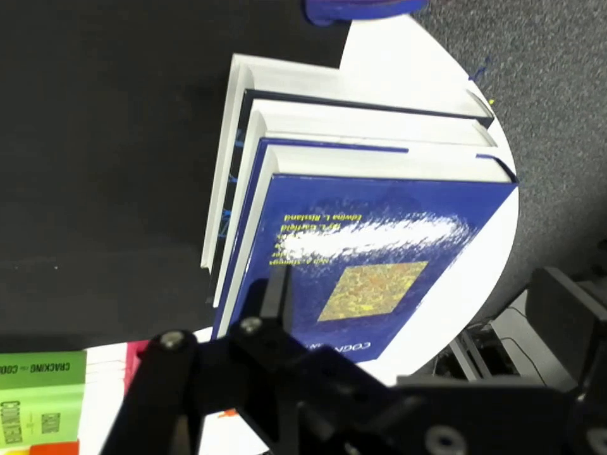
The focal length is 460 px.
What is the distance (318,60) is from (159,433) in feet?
0.957

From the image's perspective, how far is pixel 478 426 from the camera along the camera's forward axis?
0.269 ft

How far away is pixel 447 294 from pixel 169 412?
54.2 centimetres

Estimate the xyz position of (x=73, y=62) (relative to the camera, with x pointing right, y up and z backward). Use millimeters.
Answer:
(-142, 102, -294)

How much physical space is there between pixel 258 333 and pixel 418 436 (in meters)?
0.050

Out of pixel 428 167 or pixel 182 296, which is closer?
pixel 428 167

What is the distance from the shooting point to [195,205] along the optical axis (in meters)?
0.404

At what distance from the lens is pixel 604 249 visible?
2002 mm

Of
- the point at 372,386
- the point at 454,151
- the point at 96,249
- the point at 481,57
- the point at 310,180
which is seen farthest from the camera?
the point at 481,57

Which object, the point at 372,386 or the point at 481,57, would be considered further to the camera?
the point at 481,57

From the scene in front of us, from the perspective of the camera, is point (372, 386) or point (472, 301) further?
point (472, 301)

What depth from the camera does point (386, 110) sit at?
0.312m

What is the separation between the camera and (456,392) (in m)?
0.094

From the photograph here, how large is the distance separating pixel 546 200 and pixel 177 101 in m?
1.627

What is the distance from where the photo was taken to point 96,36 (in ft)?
0.937

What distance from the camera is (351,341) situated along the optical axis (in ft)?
1.308

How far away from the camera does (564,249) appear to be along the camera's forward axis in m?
1.934

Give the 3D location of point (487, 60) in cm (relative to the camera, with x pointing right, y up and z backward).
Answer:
(47.1, 42.7, -114.8)

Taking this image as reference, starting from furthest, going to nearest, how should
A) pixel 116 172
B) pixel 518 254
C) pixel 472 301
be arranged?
pixel 518 254 > pixel 472 301 > pixel 116 172

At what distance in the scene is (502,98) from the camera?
4.067ft

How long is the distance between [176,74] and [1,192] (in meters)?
0.161

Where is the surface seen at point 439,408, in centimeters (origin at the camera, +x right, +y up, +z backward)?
(2.5, -3.3, -8.2)

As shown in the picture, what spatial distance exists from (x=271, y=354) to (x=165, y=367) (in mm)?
22
